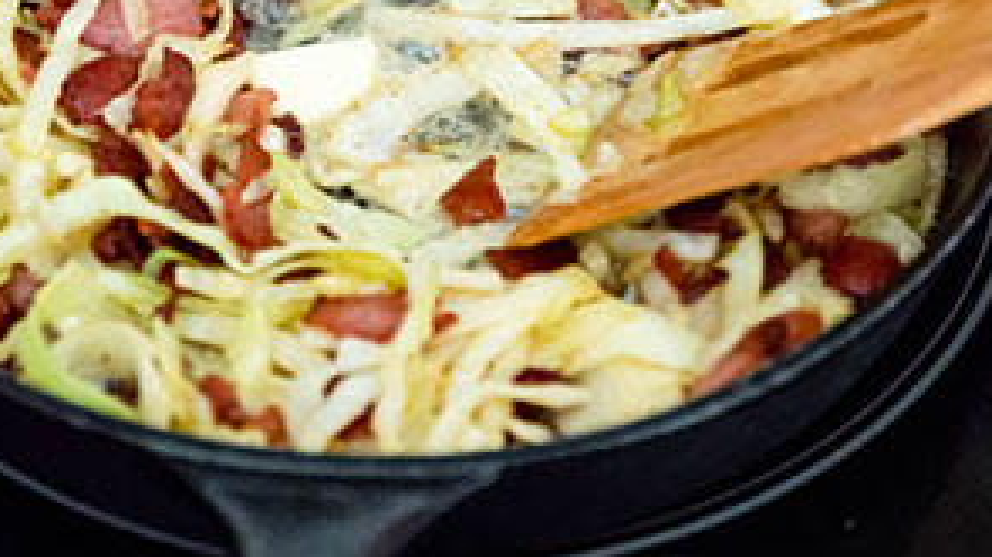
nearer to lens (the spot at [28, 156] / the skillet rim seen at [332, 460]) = skillet rim seen at [332, 460]
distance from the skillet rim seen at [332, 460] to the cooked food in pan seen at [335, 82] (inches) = 5.7
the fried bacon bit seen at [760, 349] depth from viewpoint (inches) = 27.2
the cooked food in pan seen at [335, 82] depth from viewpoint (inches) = 29.4
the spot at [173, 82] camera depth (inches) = 29.0
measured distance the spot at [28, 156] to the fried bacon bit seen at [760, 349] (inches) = 6.7
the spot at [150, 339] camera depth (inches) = 27.4
